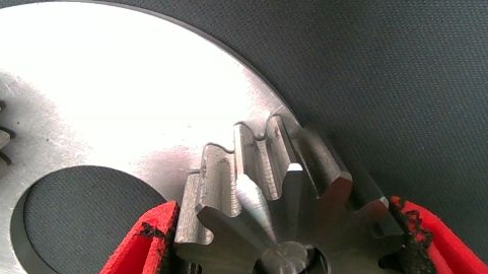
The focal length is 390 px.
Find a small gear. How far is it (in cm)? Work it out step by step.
Position in the image: (276, 246)
Edge pixels: (177, 236), (400, 236)
Apparent span = 400 − 177 = 223 px
Real span ≈ 4.5 cm
Depth = focal length × real span / apparent span = 390 × 4.5 / 223 = 7.9 cm
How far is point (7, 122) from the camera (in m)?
0.098
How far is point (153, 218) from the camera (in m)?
0.086
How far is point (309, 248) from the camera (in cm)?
8.4
